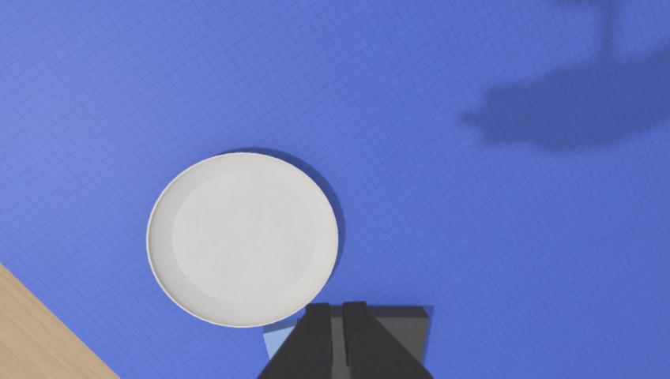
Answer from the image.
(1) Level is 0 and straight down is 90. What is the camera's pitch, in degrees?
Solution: 72
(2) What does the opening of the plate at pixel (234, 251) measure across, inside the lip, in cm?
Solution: 18.6
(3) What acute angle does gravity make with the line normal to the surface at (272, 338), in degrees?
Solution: 0
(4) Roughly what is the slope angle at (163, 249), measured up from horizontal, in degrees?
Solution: 27
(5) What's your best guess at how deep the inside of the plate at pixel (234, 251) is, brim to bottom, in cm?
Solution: 1.4
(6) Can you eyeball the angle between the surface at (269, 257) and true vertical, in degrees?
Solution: 90
